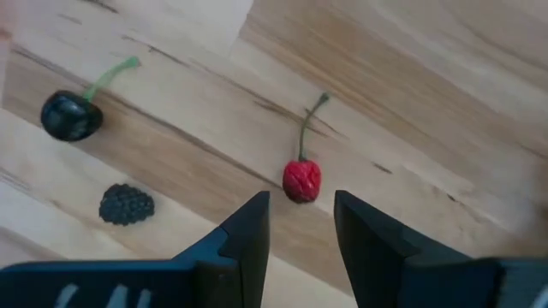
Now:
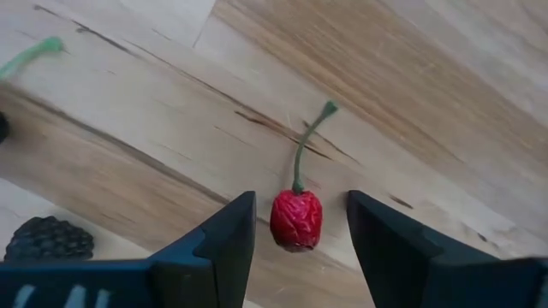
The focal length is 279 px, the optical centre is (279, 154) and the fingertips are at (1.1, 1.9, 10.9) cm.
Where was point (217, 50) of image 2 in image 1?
[244, 59]
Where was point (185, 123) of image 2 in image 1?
[220, 112]
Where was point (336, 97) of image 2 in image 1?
[330, 90]
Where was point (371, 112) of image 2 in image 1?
[355, 100]
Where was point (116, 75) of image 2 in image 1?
[173, 80]
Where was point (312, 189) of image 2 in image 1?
[312, 158]
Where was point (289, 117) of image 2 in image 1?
[294, 105]
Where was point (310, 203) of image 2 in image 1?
[311, 168]
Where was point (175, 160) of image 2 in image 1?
[214, 140]
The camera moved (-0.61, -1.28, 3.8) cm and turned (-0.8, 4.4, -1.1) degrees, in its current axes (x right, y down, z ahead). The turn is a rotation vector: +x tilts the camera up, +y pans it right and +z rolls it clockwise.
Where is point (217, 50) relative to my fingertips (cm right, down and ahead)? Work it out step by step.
Same point in image 1: (244, 59)
Lens distortion: small
Corrected for the turn = (244, 59) rotated by (0.8, -4.4, 1.1) degrees = (224, 53)
Shift in x = 224 - 217 = 7 px, too small to triangulate
Depth ≈ 9.1 cm
Right of the camera = (x - centre x) × depth / focal length = (217 - 279) × 9.1 / 279 = -2.0 cm
Down from the camera = (y - centre y) × depth / focal length = (50 - 154) × 9.1 / 279 = -3.4 cm
From the fingertips = (right, down, depth) - fingertips = (-2.0, -3.4, 9.1) - (1.1, 1.9, 10.9) = (-3.1, -5.3, -1.8) cm
Between the fingers? no
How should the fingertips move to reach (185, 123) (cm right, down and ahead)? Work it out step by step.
Same point in image 1: (220, 112)
Lens distortion: small
Corrected for the turn = (220, 112) rotated by (0.8, -4.4, 1.1) degrees = (198, 106)
Shift in y = 106 - 123 = -17 px
Pixels from centre = 106 - 154 = -48 px
Depth = (focal length × move down - pixels from centre × move ahead) / shift = (279 × (-1.28) - (-48) × 3.8) / (-17) = (-357.12 - (-182.4)) / (-17) = -174.72 / (-17) = 10.3 cm
Right of the camera = (x - centre x) × depth / focal length = (185 - 279) × 10.3 / 279 = -3.5 cm
Down from the camera = (y - centre y) × depth / focal length = (123 - 154) × 10.3 / 279 = -1.1 cm
From the fingertips = (right, down, depth) - fingertips = (-3.5, -1.1, 10.3) - (1.1, 1.9, 10.9) = (-4.6, -3.0, -0.6) cm
Between the fingers? no
